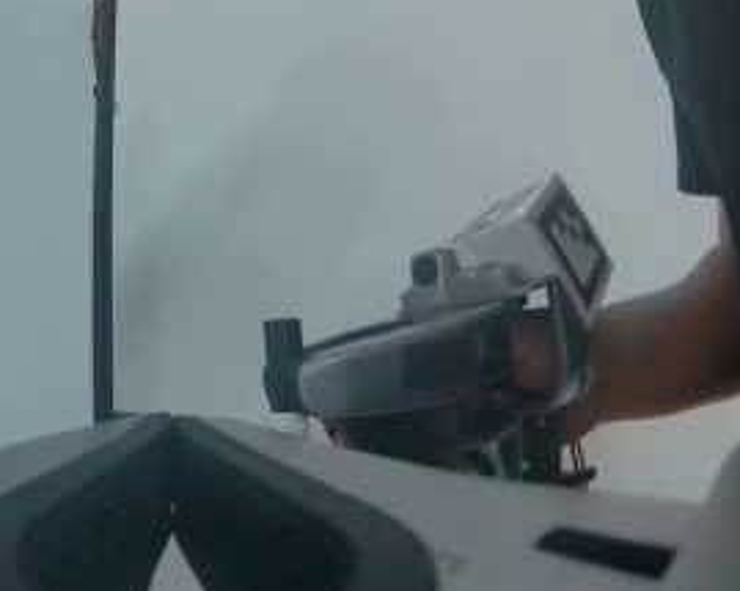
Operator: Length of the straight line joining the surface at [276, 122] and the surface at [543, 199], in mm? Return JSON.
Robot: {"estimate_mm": 511}
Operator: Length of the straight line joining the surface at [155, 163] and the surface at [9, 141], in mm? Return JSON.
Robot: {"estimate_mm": 517}
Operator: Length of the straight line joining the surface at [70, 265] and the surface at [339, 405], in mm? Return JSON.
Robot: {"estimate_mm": 184}
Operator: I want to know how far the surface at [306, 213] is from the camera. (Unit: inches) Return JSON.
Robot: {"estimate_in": 24.3}
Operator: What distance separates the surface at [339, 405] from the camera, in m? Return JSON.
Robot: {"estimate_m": 0.187}
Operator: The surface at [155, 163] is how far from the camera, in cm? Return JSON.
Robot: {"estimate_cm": 62.6}
